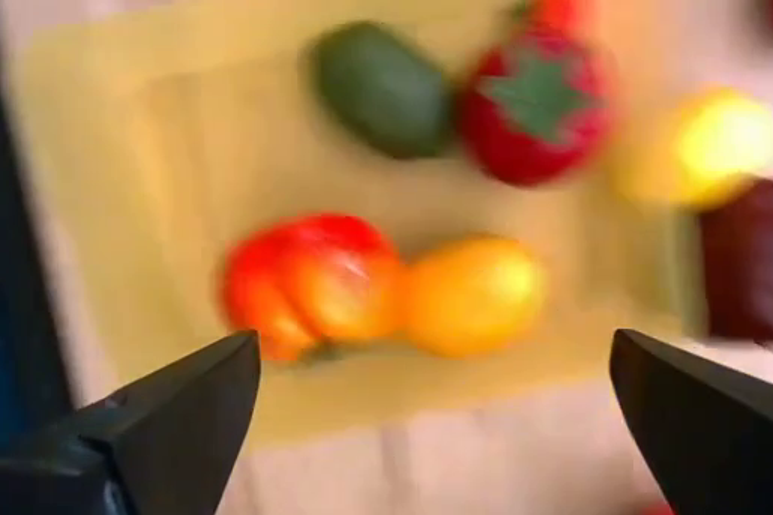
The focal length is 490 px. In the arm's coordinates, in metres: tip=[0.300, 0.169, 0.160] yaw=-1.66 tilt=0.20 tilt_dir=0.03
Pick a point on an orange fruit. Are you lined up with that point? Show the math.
Orange fruit: pixel (476, 293)
Where the gripper would land: (421, 268)
Offset right in the image ~ 0.025 m
Offset up in the image ~ -0.009 m
Image right, in the arm's axes = (cos(yaw), sin(yaw)) = (cos(-1.66), sin(-1.66)) = (-0.089, -0.996)
Image up, in the arm's axes = (-sin(yaw), cos(yaw)) = (0.996, -0.089)
Move = offset right * image right + offset up * image up = 0.025 * (-0.089, -0.996) + (-0.009) * (0.996, -0.089) = (-0.011, -0.024) m
Target = tip + move = (0.300, 0.169) + (-0.011, -0.024) = (0.289, 0.145) m
Length of the move = sqrt((-0.011)**2 + (-0.024)**2) = 0.026 m
Lined up (within 0.02 m)? 0.026 >= 0.02, so no
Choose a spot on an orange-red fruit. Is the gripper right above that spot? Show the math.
Orange-red fruit: pixel (306, 286)
Where the gripper would land: (421, 268)
Offset right in the image ~ -0.048 m
Offset up in the image ~ -0.002 m
Image right, in the arm's axes = (cos(yaw), sin(yaw)) = (cos(-1.66), sin(-1.66)) = (-0.089, -0.996)
Image up, in the arm's axes = (-sin(yaw), cos(yaw)) = (0.996, -0.089)
Move = offset right * image right + offset up * image up = -0.048 * (-0.089, -0.996) + (-0.002) * (0.996, -0.089) = (0.002, 0.048) m
Target = tip + move = (0.300, 0.169) + (0.002, 0.048) = (0.302, 0.217) m
Length of the move = sqrt(0.002**2 + 0.048**2) = 0.048 m
Lined up (within 0.02 m)? 0.048 >= 0.02, so no
